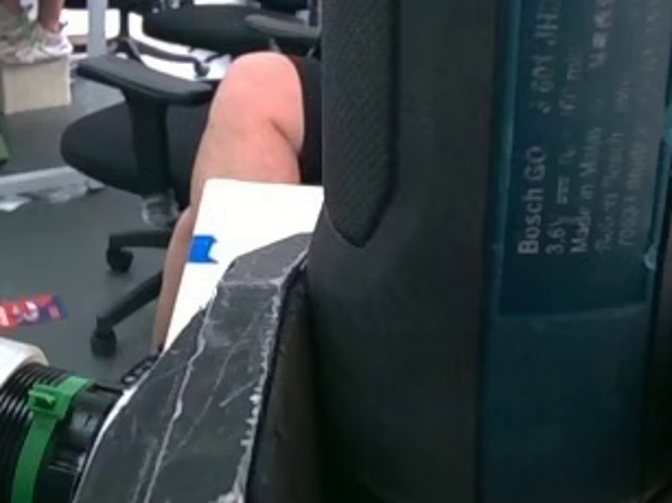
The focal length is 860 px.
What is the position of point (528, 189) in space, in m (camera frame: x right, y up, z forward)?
(0.014, 0.005, 0.063)

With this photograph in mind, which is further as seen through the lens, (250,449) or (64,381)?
(64,381)

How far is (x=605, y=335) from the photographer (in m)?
0.069

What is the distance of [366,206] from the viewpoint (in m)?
0.069

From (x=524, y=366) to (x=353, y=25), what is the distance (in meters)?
0.030

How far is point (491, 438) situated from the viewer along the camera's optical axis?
0.239 ft

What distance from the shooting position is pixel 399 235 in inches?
2.68

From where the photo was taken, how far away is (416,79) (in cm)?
6.2

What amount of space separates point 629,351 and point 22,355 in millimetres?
315

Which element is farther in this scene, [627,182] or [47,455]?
[47,455]

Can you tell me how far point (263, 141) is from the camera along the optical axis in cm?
114.4

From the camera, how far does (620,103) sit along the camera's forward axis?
0.060m

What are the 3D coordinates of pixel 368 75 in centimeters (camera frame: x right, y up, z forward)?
(0.3, 1.3, 6.4)

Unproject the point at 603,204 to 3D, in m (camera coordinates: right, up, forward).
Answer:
(0.020, 0.004, 0.063)

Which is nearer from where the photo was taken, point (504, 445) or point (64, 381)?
point (504, 445)

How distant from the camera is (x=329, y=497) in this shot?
87 millimetres

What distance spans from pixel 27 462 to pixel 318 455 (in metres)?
0.271

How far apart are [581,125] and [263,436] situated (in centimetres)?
3.2

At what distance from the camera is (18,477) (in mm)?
329
